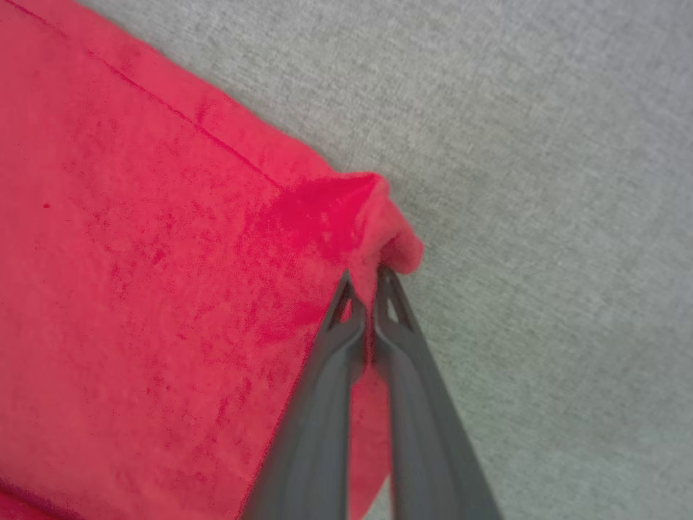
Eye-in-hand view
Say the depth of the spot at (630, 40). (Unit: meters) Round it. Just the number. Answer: 0.11
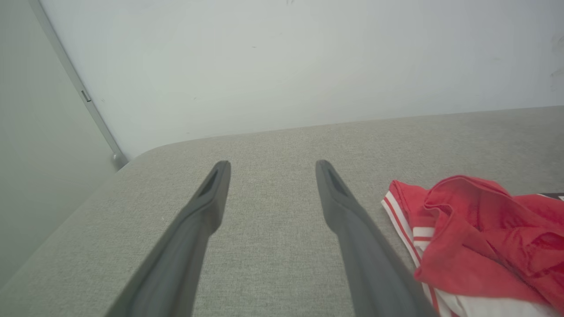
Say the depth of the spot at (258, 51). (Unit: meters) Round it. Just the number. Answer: 0.58
